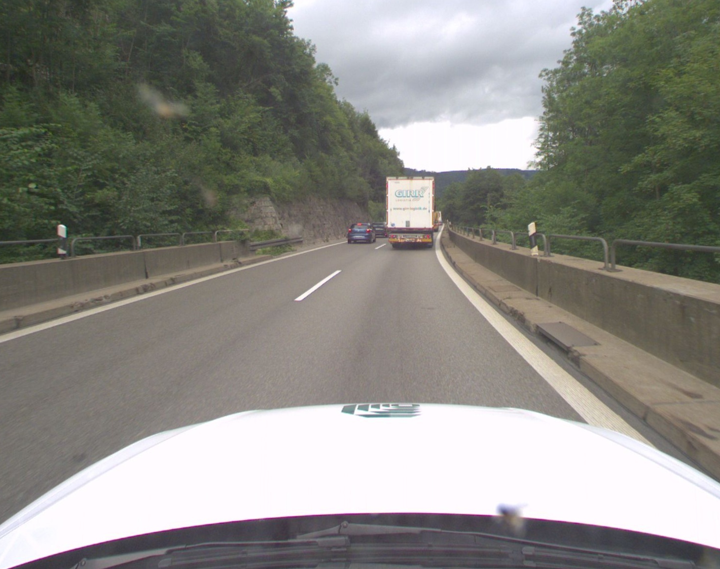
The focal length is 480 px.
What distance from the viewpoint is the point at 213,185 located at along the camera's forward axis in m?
23.5

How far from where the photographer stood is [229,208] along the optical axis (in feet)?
81.6

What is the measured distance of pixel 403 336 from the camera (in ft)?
21.9

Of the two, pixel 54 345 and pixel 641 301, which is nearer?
pixel 641 301

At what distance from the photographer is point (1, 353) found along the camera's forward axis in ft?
20.5

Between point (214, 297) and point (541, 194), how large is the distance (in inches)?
1241

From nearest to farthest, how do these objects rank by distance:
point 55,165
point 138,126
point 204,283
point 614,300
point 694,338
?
point 694,338 < point 614,300 < point 204,283 < point 55,165 < point 138,126

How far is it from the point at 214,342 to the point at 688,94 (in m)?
14.4

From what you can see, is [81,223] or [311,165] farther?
[311,165]

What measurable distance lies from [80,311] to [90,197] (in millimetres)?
8124

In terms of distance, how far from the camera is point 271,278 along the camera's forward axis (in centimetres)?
1375

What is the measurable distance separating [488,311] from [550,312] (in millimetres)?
1231

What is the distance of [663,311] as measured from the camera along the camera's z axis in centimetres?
458

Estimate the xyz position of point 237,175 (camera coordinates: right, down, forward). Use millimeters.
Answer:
(-6999, -6150, 26979)

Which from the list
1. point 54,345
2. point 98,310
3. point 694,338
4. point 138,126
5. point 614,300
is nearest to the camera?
point 694,338

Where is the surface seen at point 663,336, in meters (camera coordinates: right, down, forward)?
(2.93, 0.48, 4.63)

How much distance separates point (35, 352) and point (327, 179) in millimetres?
36207

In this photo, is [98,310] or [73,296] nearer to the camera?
[98,310]

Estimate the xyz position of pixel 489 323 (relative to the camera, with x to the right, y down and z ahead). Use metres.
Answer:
(1.96, 0.56, 7.28)

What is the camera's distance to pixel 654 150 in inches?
676

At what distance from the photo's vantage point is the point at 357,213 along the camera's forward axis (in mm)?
53141

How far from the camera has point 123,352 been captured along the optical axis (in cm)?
623

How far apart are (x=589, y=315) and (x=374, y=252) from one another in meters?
18.7
